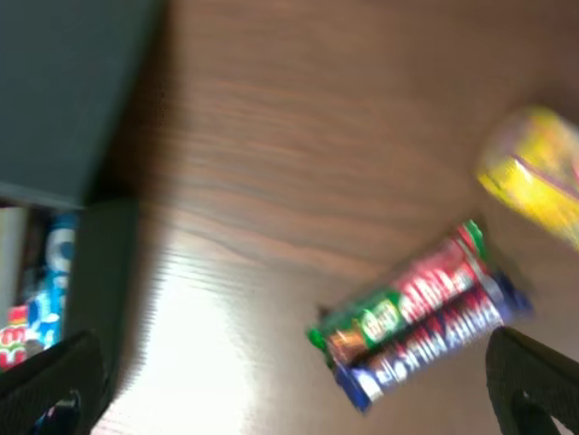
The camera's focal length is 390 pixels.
What is the true 3D distance from the point at <567, 348> to the point at <57, 38>?
(A) 41 cm (B) 28 cm
Answer: A
Work out how far the point at <223, 361> is from the point at <206, 270>.
(A) 8 cm (B) 12 cm (C) 3 cm (D) 5 cm
Answer: A
Please compare the point at <223, 361> and the point at <57, 38> and say which is nearer to the camera.
(A) the point at <223, 361> (B) the point at <57, 38>
Answer: B
what is distance of the point at <208, 363> to the camera
(A) 16 cm (B) 31 cm
Answer: B
